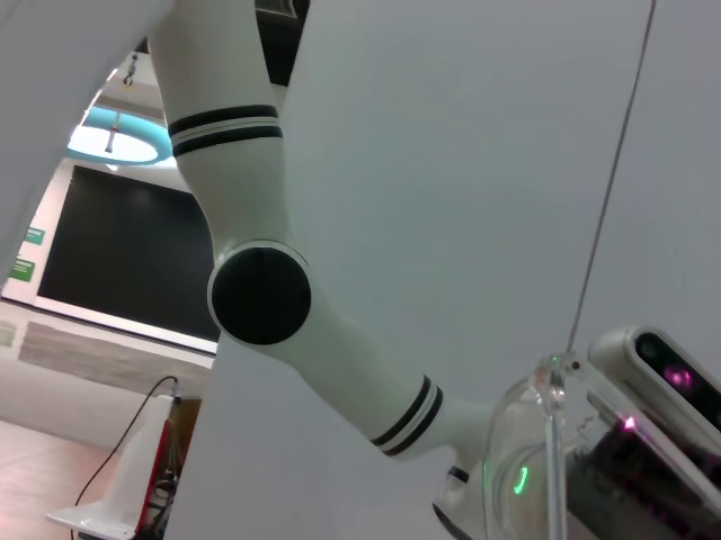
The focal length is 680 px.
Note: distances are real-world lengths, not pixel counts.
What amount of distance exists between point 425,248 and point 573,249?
6.56 inches

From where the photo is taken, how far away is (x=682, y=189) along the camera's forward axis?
760mm

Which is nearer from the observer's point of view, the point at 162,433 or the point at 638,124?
the point at 638,124

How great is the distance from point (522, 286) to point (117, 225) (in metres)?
4.76

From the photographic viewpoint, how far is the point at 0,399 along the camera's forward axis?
12.736ft

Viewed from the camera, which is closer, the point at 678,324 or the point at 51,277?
the point at 678,324

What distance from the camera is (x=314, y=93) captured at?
2.725 feet

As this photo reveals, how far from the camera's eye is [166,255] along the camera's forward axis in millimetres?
4995

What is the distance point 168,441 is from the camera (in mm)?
2050

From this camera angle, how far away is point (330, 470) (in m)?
0.79

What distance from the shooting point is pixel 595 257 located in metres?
0.77

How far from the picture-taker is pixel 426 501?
773 mm

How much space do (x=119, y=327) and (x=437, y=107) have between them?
15.197 ft

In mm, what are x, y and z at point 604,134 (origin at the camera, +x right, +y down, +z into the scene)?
(268, -156, 780)

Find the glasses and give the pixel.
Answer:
(548, 389)

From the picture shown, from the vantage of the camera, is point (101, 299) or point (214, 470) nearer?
point (214, 470)

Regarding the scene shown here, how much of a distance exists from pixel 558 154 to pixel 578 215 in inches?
2.91

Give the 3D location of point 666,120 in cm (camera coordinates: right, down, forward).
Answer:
(33.4, -16.9, 77.1)
